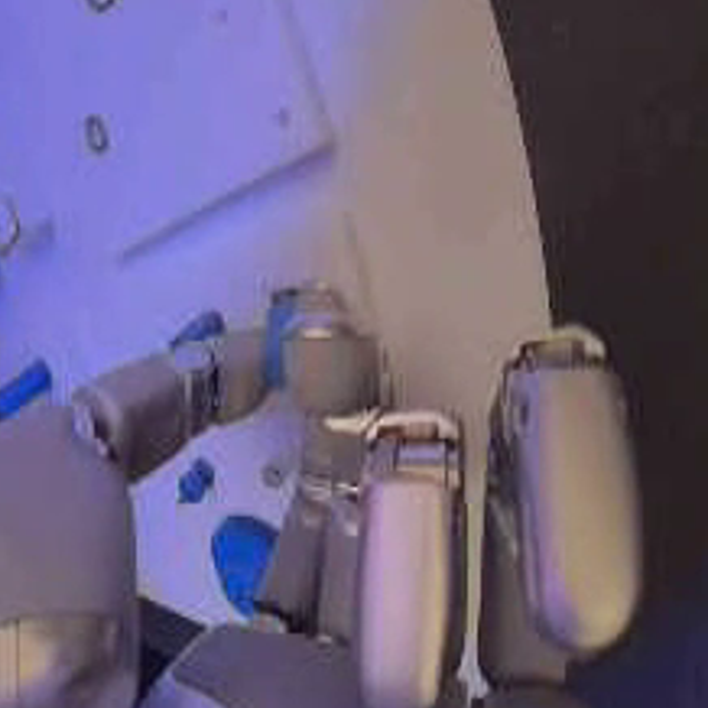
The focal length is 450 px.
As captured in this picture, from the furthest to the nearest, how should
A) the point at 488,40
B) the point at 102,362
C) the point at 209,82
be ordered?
the point at 102,362 > the point at 209,82 > the point at 488,40

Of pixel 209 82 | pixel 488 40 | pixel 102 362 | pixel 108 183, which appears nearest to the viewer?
pixel 488 40

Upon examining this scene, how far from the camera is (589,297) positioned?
0.116 m

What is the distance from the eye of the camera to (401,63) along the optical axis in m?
0.110

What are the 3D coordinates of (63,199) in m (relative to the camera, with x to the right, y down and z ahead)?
(-0.130, -0.060, 0.170)

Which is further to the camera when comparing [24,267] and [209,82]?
[24,267]

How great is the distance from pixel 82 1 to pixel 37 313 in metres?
0.155

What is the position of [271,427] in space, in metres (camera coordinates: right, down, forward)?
(-0.033, 0.023, 0.176)

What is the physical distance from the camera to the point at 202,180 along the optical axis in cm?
13.7

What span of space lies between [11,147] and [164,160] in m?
0.102

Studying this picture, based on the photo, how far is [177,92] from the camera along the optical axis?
127 millimetres

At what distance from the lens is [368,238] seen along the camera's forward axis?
0.131m

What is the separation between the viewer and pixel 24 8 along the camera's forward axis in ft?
0.443

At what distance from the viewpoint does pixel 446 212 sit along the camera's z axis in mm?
121

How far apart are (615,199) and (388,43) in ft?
0.216

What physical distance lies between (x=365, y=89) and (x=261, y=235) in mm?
51

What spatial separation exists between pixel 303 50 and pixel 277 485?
12.5 centimetres

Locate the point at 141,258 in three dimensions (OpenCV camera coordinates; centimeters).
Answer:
(-8.6, -3.3, 16.7)

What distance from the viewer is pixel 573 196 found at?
0.357 feet

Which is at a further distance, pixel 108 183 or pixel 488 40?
pixel 108 183

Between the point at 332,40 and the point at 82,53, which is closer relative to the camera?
the point at 332,40

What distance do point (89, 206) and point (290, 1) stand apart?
0.114 metres

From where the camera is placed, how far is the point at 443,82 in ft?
0.358
